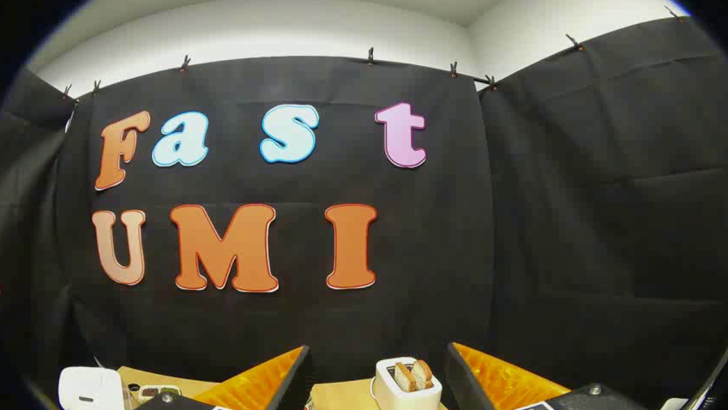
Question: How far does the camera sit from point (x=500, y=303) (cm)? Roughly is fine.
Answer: 83 centimetres

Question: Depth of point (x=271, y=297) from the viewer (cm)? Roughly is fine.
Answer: 77 centimetres

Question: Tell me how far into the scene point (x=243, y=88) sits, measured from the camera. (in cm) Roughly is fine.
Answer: 80 centimetres

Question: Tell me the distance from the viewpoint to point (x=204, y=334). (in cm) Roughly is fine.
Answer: 71 centimetres

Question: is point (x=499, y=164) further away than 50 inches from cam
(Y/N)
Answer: N

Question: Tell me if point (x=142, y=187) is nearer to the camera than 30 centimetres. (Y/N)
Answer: N

